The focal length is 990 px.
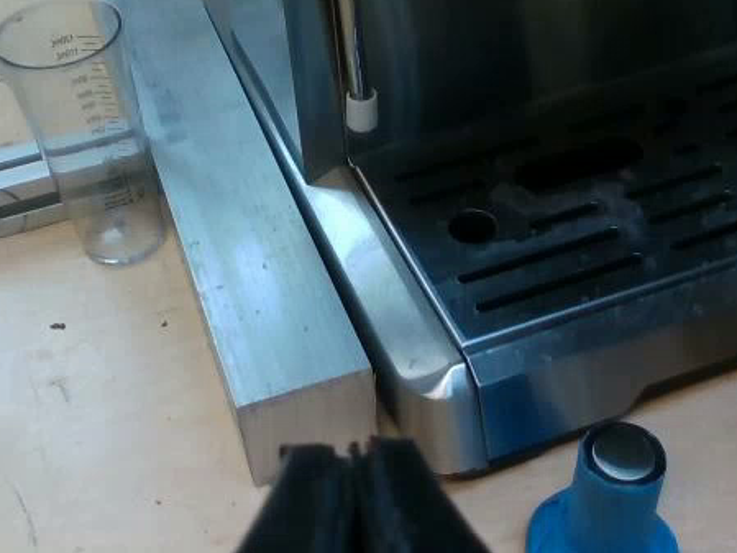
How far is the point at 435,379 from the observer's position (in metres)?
0.34

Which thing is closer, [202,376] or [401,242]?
[401,242]

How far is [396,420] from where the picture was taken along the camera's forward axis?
0.37m

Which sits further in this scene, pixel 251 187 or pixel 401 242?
pixel 251 187

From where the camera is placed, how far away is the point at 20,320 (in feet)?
1.46

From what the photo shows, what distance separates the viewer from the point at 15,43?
1.352 feet

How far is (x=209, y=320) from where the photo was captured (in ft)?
1.21

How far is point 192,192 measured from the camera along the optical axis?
42.0 centimetres

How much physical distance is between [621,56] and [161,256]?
0.23m

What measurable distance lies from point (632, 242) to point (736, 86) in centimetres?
10.9

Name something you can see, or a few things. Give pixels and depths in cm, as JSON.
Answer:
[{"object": "blue tamper", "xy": [606, 525], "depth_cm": 30.7}]

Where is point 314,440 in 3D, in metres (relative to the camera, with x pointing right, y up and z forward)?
(-0.020, -0.061, 0.368)

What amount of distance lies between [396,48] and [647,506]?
19.3 cm

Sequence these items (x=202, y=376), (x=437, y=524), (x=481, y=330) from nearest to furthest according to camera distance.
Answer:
(x=437, y=524)
(x=481, y=330)
(x=202, y=376)

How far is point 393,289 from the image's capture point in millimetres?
371

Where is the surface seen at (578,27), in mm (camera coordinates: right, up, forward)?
(86, 102, 415)

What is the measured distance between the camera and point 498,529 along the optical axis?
36.0cm

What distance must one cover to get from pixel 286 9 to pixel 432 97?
0.08m
